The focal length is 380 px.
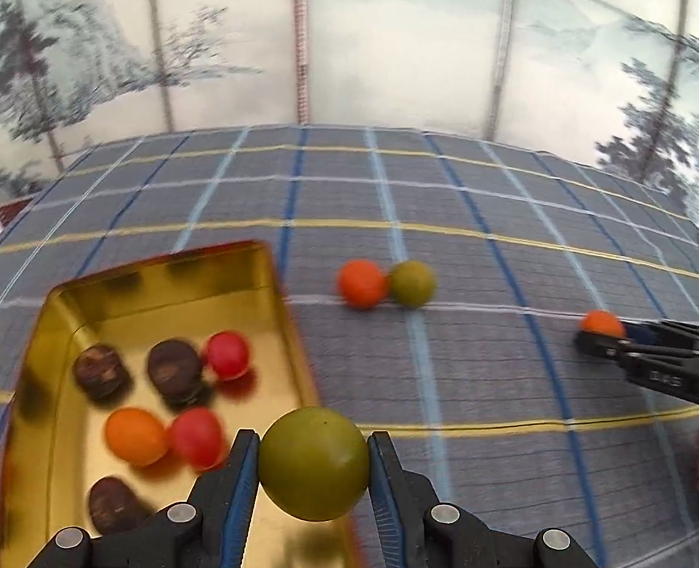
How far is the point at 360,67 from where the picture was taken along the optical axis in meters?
0.840

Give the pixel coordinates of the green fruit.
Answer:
[314,463]

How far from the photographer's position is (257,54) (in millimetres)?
848

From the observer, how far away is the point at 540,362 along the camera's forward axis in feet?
0.857

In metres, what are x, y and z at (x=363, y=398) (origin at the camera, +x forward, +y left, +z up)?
(0.231, -0.009, -0.071)

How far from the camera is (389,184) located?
458mm

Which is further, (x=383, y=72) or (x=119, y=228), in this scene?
(x=383, y=72)

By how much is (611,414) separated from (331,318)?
0.233m

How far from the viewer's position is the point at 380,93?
886 millimetres

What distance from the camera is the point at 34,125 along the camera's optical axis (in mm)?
957

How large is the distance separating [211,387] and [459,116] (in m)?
0.951

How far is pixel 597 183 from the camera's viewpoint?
593 mm

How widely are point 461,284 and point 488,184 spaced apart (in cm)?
24.1

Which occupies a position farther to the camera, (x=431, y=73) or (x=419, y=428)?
(x=431, y=73)

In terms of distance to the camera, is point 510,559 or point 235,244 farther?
point 235,244

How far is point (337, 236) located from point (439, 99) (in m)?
0.734

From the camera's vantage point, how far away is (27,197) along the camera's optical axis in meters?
1.140

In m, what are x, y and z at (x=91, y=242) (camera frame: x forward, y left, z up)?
(0.352, 0.283, 0.057)
